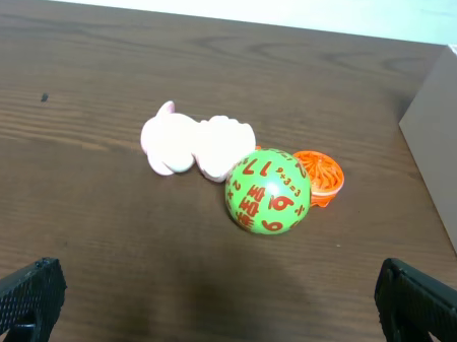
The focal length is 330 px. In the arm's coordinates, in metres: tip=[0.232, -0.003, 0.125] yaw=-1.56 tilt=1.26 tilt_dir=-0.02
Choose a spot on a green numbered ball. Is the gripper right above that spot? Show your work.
Green numbered ball: pixel (266, 192)
Where the gripper would land: below the picture
Error right in the picture: about 0.044 m
Error up in the picture: about 0.104 m
Picture right, in the arm's axes = (cos(yaw), sin(yaw)) = (cos(-1.56), sin(-1.56)) = (0.011, -1.000)
Picture up, in the arm's axes = (-sin(yaw), cos(yaw)) = (1.000, 0.011)
Move = error right * picture right + error up * picture up = 0.044 * (0.011, -1.000) + 0.104 * (1.000, 0.011) = (0.104, -0.043) m
Goal = tip + move = (0.232, -0.003) + (0.104, -0.043) = (0.336, -0.046) m
Distance to move = sqrt(0.104^2 + (-0.043)^2) = 0.113 m
Lined up (within 0.02 m)? 0.113 >= 0.02, so no
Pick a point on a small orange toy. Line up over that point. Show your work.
Small orange toy: pixel (322, 175)
Where the gripper would land: below the picture
Error right in the picture: about 0.105 m
Error up in the picture: about 0.152 m
Picture right, in the arm's axes = (cos(yaw), sin(yaw)) = (cos(-1.56), sin(-1.56)) = (0.011, -1.000)
Picture up, in the arm's axes = (-sin(yaw), cos(yaw)) = (1.000, 0.011)
Move = error right * picture right + error up * picture up = 0.105 * (0.011, -1.000) + 0.152 * (1.000, 0.011) = (0.153, -0.103) m
Goal = tip + move = (0.232, -0.003) + (0.153, -0.103) = (0.385, -0.106) m
Distance to move = sqrt(0.153^2 + (-0.103)^2) = 0.184 m
Lined up before moving (within 0.02 m)? 0.184 >= 0.02, so no
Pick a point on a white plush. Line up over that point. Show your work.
White plush: pixel (191, 143)
Where the gripper would land: below the picture
Error right in the picture: about -0.010 m
Error up in the picture: about 0.169 m
Picture right, in the arm's axes = (cos(yaw), sin(yaw)) = (cos(-1.56), sin(-1.56)) = (0.011, -1.000)
Picture up, in the arm's axes = (-sin(yaw), cos(yaw)) = (1.000, 0.011)
Move = error right * picture right + error up * picture up = -0.010 * (0.011, -1.000) + 0.169 * (1.000, 0.011) = (0.169, 0.012) m
Goal = tip + move = (0.232, -0.003) + (0.169, 0.012) = (0.401, 0.009) m
Distance to move = sqrt(0.169^2 + 0.012^2) = 0.169 m
Lined up before moving (within 0.02 m)? 0.169 >= 0.02, so no
